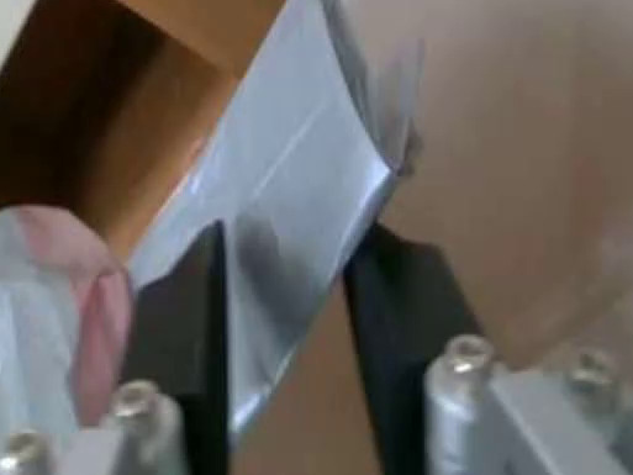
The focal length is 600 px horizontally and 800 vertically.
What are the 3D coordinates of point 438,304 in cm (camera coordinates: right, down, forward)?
(2.0, 0.8, 10.4)

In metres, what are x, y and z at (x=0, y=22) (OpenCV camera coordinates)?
(-0.195, -0.099, 0.342)

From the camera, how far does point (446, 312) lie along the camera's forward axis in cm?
10.2

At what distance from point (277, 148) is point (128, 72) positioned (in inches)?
23.74

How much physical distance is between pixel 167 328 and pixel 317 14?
0.190 ft

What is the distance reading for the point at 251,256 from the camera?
13.2cm

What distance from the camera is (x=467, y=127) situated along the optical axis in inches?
9.10

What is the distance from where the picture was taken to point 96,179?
683mm

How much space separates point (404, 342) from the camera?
0.318ft

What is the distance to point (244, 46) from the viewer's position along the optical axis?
0.450 meters

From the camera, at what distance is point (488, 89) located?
0.724ft

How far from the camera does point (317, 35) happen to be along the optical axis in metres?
0.123

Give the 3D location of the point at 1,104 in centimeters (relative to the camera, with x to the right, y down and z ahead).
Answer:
(-42.7, -13.4, 75.9)

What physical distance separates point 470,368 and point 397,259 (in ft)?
0.095

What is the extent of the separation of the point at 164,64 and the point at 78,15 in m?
0.231

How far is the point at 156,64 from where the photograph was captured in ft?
2.107

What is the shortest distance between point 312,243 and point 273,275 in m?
0.013

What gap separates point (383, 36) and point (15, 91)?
0.760 m
